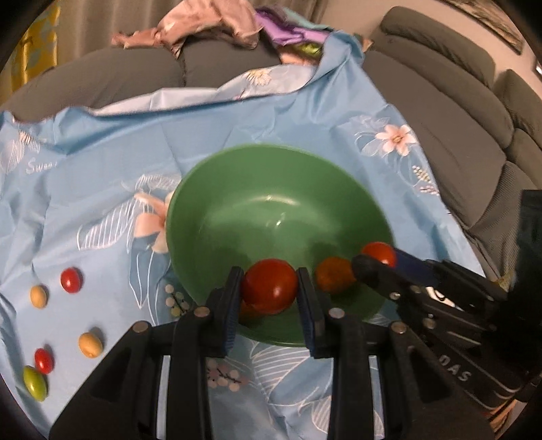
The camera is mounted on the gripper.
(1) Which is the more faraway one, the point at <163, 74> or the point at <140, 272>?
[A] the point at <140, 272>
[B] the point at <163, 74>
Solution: [B] the point at <163, 74>
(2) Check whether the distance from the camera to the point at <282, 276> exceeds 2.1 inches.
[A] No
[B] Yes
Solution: [B] Yes
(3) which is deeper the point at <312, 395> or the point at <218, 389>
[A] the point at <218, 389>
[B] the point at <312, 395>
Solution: [B] the point at <312, 395>
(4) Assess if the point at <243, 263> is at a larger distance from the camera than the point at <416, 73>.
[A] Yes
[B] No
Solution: [B] No
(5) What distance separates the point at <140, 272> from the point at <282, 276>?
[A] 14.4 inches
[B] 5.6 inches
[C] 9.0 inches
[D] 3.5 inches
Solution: [B] 5.6 inches
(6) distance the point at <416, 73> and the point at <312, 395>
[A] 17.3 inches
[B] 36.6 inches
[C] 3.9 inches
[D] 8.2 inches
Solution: [B] 36.6 inches
